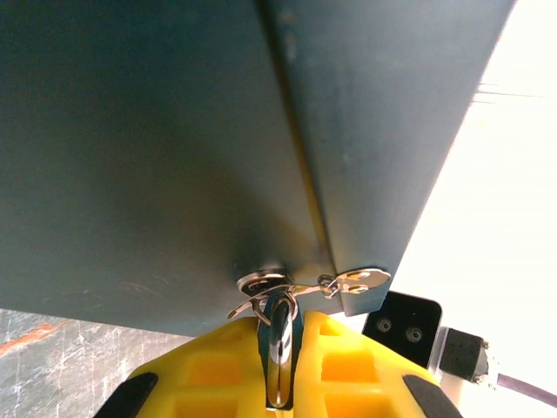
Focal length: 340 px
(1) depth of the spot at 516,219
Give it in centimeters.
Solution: Approximately 62.9 cm.
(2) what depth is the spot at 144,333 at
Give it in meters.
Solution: Approximately 0.200 m.
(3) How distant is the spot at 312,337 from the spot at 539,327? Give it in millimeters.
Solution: Approximately 691 mm.
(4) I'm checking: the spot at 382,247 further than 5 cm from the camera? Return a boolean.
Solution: True
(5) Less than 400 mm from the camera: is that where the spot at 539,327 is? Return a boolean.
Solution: False
